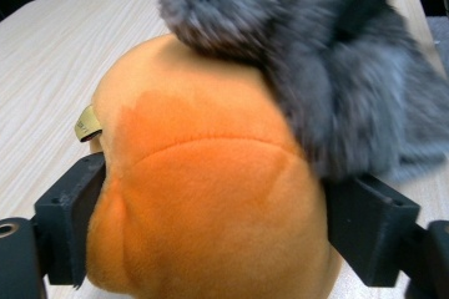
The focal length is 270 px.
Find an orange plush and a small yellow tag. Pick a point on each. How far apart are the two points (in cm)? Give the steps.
Orange plush: at (208, 227), depth: about 6.8 cm
Small yellow tag: at (87, 127), depth: about 9.1 cm
Gap across the image: about 4.7 cm
Depth gap = 9.1 - 6.8 = 2.3 cm
Distance = sqrt(gap across the image^2 + depth gap^2) = sqrt(4.7^2 + 2.3^2) = 5.2 cm
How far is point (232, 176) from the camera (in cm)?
6.7
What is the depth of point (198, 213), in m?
0.07
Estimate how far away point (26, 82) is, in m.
0.32
